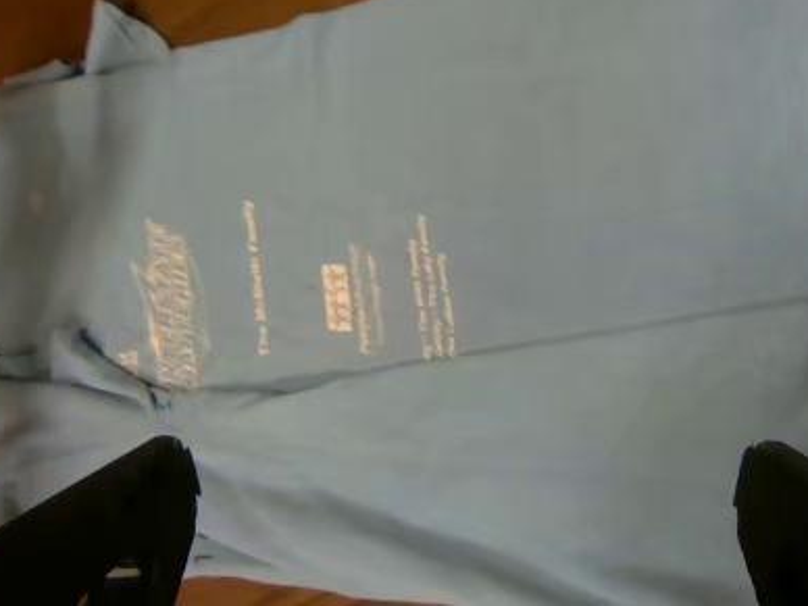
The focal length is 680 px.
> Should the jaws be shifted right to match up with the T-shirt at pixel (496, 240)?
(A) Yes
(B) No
(A) Yes
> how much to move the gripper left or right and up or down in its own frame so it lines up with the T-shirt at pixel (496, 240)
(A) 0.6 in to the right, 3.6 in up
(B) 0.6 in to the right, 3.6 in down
(B) 0.6 in to the right, 3.6 in down
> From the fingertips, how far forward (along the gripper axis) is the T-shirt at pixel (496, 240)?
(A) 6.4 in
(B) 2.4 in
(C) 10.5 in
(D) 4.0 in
(C) 10.5 in
